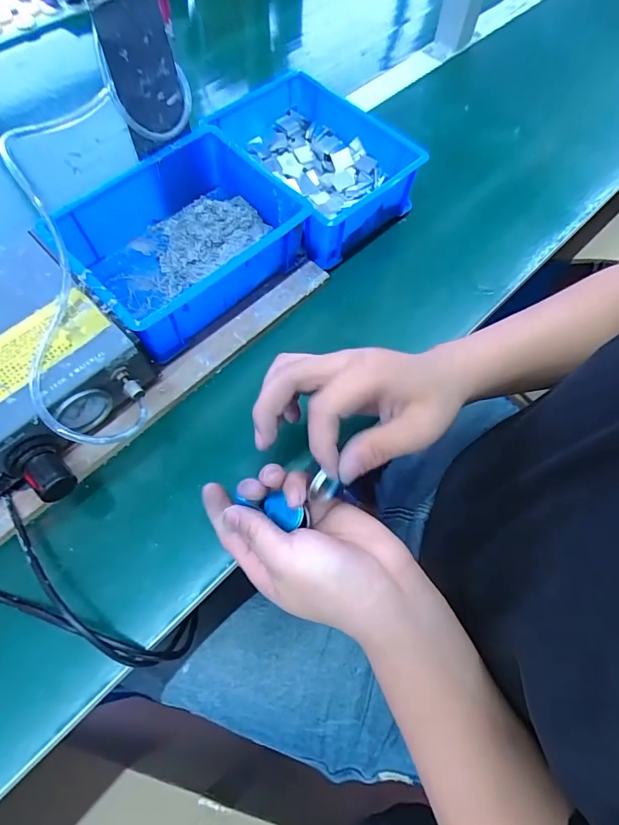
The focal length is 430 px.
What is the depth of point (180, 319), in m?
0.364
